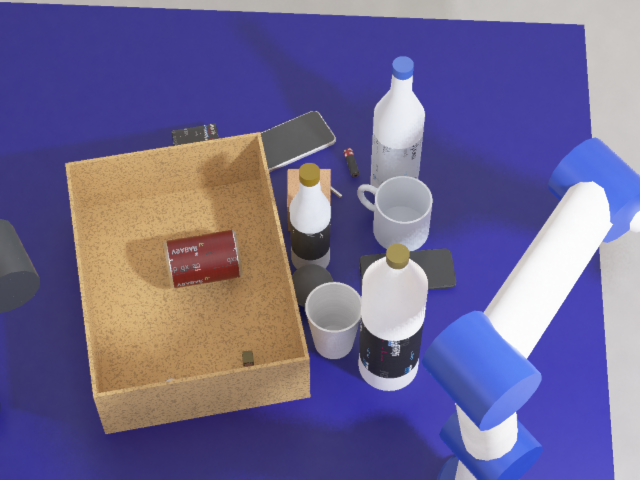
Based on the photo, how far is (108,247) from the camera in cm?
212.1

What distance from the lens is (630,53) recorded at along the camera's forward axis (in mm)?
3286

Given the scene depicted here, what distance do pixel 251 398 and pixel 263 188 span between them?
369 millimetres

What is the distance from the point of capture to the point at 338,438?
1.950 metres

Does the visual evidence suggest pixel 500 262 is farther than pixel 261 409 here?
Yes

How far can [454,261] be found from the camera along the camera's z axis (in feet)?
6.919

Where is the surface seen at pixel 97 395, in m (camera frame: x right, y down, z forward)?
(-0.303, 0.212, 1.855)

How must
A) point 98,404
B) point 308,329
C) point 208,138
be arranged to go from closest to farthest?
point 98,404 → point 308,329 → point 208,138

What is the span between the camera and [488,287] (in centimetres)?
208.4

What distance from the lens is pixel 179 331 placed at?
204.1cm

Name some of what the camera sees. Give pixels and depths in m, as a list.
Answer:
- bottle (310, 220): 1.976 m
- phone (296, 139): 2.225 m

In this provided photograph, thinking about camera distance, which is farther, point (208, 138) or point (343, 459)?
point (208, 138)

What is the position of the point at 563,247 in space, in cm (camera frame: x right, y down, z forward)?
(28.4, 0.9, 158.9)

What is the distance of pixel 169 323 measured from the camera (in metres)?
2.048

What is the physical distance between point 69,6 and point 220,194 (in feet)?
1.612

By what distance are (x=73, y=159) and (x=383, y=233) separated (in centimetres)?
52.8

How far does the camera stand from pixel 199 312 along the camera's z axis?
6.752ft

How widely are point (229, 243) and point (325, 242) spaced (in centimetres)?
14.4
